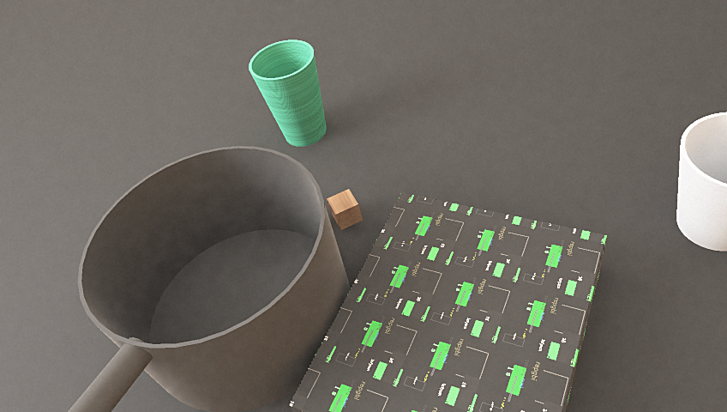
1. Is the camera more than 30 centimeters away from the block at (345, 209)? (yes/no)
yes
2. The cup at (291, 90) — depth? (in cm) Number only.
62
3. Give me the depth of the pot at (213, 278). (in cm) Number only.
58
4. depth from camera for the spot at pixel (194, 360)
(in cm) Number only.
41
